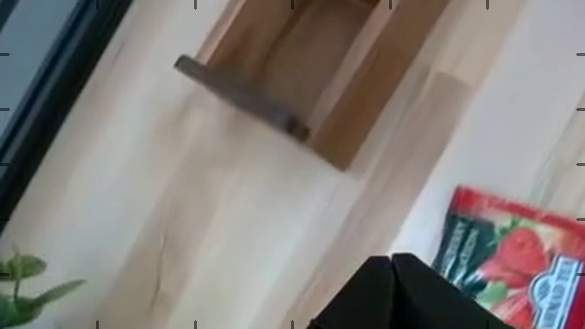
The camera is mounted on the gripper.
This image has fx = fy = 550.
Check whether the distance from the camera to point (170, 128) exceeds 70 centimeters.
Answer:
no
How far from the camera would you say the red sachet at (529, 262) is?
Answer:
Measured from the camera, the red sachet at (529, 262) is 22.9 centimeters away.
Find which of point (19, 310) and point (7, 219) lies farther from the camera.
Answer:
Comparing how far point (19, 310) and point (7, 219) are from the camera, the farther is point (7, 219).
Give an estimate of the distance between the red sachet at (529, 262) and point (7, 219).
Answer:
A straight line from the red sachet at (529, 262) to point (7, 219) would be 31.5 centimeters long.
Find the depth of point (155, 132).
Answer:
Relative to the camera, point (155, 132) sits at a depth of 33.5 centimeters.
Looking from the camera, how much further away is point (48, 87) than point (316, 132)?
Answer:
Relative to point (316, 132), point (48, 87) is further back by 11.9 centimeters.
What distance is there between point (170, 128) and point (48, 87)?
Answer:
Point (48, 87) lies at a distance from point (170, 128) of about 8.9 centimeters.
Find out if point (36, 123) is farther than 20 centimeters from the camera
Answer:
yes
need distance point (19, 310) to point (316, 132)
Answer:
Between point (19, 310) and point (316, 132), the distance is 15.3 centimeters.
